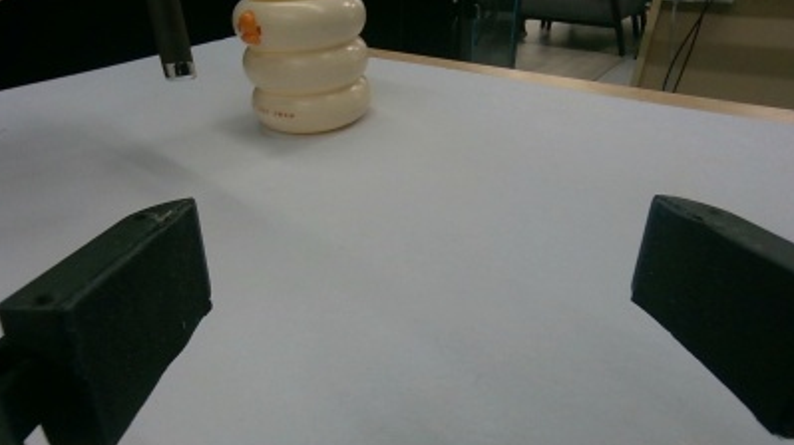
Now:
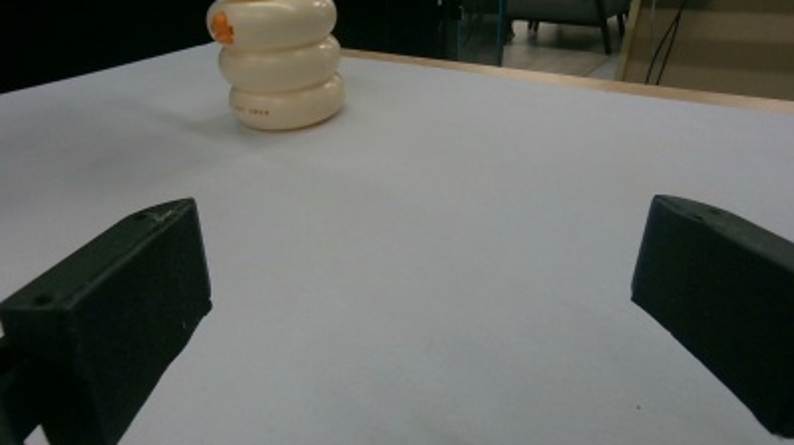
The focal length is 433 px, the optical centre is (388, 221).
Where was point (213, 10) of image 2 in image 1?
[241, 9]
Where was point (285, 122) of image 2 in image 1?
[309, 125]
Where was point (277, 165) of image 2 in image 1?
[302, 171]
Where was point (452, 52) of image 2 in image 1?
[465, 51]
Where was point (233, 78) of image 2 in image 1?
[258, 79]
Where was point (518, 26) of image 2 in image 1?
[530, 25]
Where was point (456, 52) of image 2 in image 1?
[470, 52]
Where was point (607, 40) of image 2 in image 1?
[621, 41]
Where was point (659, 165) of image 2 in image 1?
[701, 183]
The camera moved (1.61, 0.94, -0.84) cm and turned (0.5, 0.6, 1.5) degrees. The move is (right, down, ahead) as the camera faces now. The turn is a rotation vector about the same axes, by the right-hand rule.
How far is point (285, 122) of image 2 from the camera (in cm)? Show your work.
Match in image 1: (309, 125)
Lens distortion: small
With the camera's turn undone = (309, 125) rotated by (-0.5, -0.6, -1.5) degrees = (302, 131)
Shift in x = 302 - 285 = 17 px
Pixels from centre = 302 - 388 = -86 px
Depth = (focal length · move right - pixels from centre · move ahead) / shift = (433 · 1.61 - (-86) · (-0.84)) / 17 = (697.13 - 72.24) / 17 = 624.89 / 17 = 36.8 cm
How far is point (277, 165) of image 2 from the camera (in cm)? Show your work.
Match in image 1: (302, 171)
Lens distortion: small
With the camera's turn undone = (302, 171) rotated by (-0.5, -0.6, -1.5) degrees = (296, 177)
Shift in x = 296 - 277 = 19 px
Pixels from centre = 296 - 388 = -92 px
Depth = (focal length · move right - pixels from centre · move ahead) / shift = (433 · 1.61 - (-92) · (-0.84)) / 19 = (697.13 - 77.28) / 19 = 619.85 / 19 = 32.6 cm
